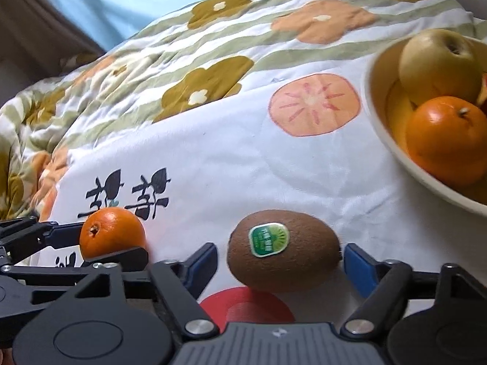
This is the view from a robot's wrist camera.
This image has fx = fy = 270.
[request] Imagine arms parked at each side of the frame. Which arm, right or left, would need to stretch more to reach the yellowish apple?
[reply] left
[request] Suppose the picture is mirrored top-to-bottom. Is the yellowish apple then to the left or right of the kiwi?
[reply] right
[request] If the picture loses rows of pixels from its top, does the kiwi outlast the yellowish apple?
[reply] yes
